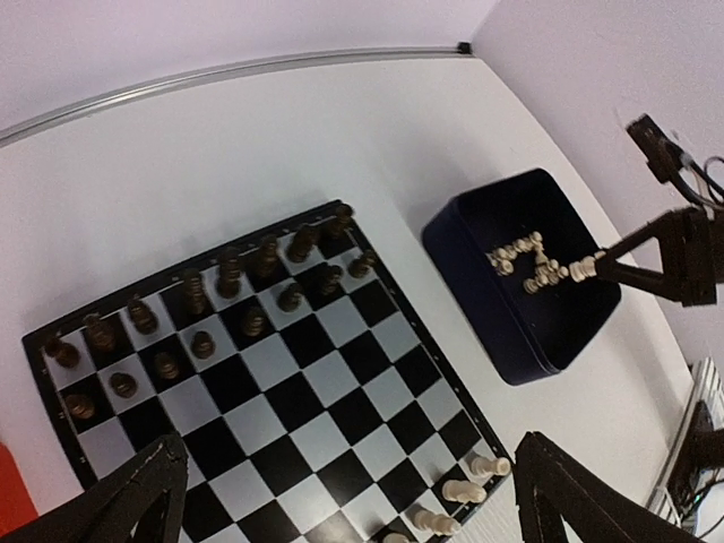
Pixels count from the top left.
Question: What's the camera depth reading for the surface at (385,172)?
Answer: Maybe 0.390 meters.

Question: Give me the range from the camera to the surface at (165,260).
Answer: The depth is 0.272 meters.

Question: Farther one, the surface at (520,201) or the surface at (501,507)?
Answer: I'd go with the surface at (520,201).

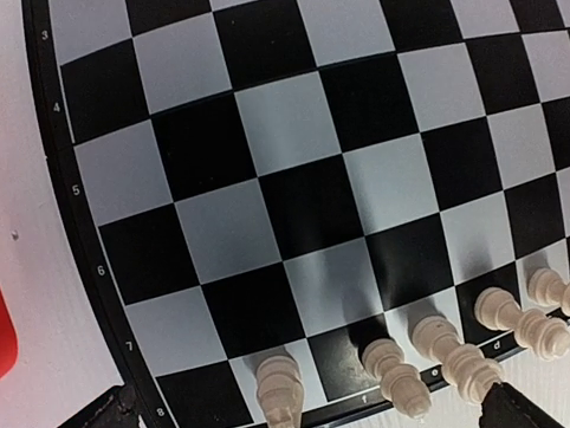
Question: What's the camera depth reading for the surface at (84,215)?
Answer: Maybe 0.140 meters.

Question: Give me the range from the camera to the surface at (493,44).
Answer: The depth is 0.143 meters.

